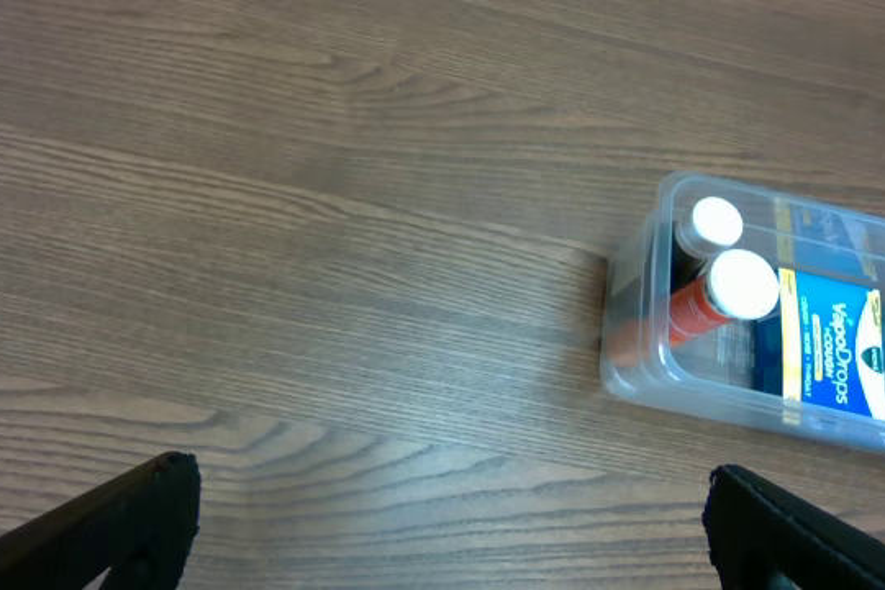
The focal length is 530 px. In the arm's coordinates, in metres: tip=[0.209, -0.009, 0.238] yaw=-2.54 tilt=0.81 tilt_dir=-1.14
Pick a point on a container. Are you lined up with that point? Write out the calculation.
Container: at (818, 238)
Going straight down, the gripper lands at: (378, 482)
Gap right in the picture ≈ 0.275 m
Gap up in the picture ≈ 0.152 m
Picture right, in the arm's axes = (cos(yaw), sin(yaw)) = (cos(-2.54), sin(-2.54)) = (-0.824, -0.566)
Picture up, in the arm's axes = (-sin(yaw), cos(yaw)) = (0.566, -0.824)
Move = gap right × picture right + gap up × picture up = 0.275 × (-0.824, -0.566) + 0.152 × (0.566, -0.824) = (-0.141, -0.281) m
New position = tip + move = (0.209, -0.009) + (-0.141, -0.281) = (0.068, -0.290) m
Length of the move = √((-0.141)² + (-0.281)²) = 0.314 m
Lined up (within 0.02 m)? 0.314 ≥ 0.02, so no
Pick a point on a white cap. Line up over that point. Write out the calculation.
White cap: at (708, 230)
Going straight down, the gripper lands at: (378, 482)
Gap right in the picture ≈ 0.166 m
Gap up in the picture ≈ 0.130 m
Picture right, in the arm's axes = (cos(yaw), sin(yaw)) = (cos(-2.54), sin(-2.54)) = (-0.824, -0.566)
Picture up, in the arm's axes = (-sin(yaw), cos(yaw)) = (0.566, -0.824)
Move = gap right × picture right + gap up × picture up = 0.166 × (-0.824, -0.566) + 0.130 × (0.566, -0.824) = (-0.063, -0.201) m
New position = tip + move = (0.209, -0.009) + (-0.063, -0.201) = (0.146, -0.210) m
Length of the move = √((-0.063)² + (-0.201)²) = 0.211 m
Lined up before moving (within 0.02 m)? 0.211 ≥ 0.02, so no
